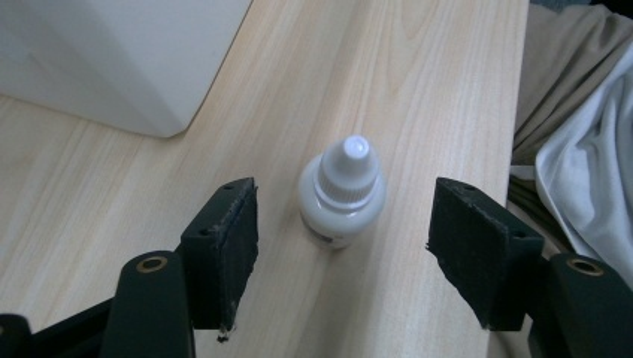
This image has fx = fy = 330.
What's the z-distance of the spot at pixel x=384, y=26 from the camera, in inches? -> 7.8
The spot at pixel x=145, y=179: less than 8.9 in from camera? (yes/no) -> Yes
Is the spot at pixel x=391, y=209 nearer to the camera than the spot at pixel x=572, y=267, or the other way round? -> spot at pixel x=572, y=267
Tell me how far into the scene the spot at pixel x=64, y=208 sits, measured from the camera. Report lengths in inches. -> 6.2
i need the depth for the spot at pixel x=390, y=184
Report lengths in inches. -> 6.6
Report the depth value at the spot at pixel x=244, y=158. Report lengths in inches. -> 6.6
